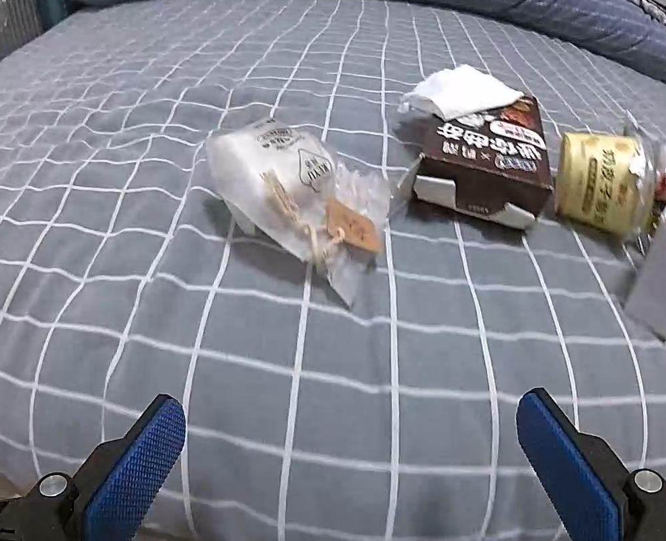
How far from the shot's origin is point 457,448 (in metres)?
0.17

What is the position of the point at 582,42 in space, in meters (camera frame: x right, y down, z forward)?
(0.586, -0.553, 0.747)

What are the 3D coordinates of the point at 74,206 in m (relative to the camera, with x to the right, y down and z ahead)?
(-0.186, -0.047, 0.253)

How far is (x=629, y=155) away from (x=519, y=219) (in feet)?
0.34

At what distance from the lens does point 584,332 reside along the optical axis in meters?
0.21

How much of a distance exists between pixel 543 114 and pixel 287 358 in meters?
0.42

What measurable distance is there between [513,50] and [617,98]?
207 millimetres

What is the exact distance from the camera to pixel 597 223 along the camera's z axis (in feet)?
0.88

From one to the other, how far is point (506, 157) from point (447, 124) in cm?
5.0

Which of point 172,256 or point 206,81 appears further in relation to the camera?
point 206,81

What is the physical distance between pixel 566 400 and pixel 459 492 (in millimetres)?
74

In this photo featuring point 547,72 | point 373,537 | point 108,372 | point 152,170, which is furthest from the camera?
point 547,72

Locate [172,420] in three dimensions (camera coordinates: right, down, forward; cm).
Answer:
(-4.6, 4.2, 10.6)

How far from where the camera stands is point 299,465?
0.17m

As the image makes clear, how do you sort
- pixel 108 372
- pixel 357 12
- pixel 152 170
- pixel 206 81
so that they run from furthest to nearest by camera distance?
pixel 357 12 → pixel 206 81 → pixel 152 170 → pixel 108 372

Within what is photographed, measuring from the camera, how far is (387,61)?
483mm

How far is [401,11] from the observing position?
71.3 cm

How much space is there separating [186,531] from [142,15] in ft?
2.88

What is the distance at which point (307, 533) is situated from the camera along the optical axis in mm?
163

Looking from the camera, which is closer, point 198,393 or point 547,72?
point 198,393

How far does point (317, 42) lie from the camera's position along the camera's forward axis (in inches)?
20.54

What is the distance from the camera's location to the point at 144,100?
36.7 centimetres
